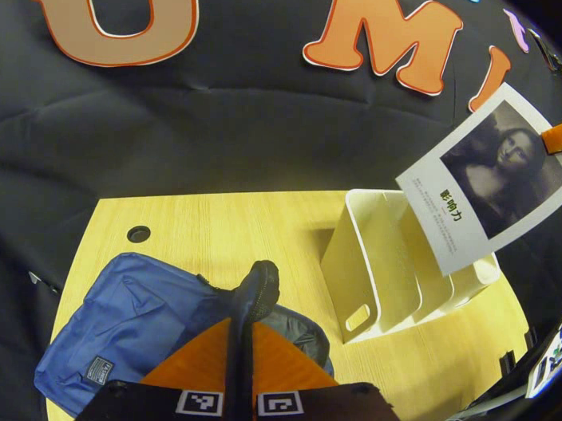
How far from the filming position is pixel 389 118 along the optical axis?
526 mm

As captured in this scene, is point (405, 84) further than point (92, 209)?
No

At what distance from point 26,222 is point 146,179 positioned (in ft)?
1.239

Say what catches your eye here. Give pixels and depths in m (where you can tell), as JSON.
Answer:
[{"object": "white bookshelf", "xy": [383, 277], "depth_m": 0.437}, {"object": "wooden table", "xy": [211, 226], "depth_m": 0.566}, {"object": "blue schoolbag", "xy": [132, 317]}, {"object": "white book", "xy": [492, 175]}]

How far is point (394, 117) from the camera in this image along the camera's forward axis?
0.525 metres

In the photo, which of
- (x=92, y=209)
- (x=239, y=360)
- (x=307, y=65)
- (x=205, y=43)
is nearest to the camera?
(x=239, y=360)

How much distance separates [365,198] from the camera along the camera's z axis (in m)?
0.446

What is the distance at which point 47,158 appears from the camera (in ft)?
1.211

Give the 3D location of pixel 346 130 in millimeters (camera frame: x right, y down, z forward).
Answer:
(153, -204, 541)

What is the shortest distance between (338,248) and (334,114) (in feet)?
1.009

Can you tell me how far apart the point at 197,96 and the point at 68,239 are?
591 millimetres

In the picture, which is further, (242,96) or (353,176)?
(353,176)

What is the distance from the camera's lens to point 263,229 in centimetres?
58.4

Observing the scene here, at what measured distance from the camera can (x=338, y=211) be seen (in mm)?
673

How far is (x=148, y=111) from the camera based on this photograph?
402 mm

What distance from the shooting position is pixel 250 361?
9.1 cm

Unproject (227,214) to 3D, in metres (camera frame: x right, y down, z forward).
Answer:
(-0.128, 0.012, 0.599)

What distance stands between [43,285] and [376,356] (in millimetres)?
964
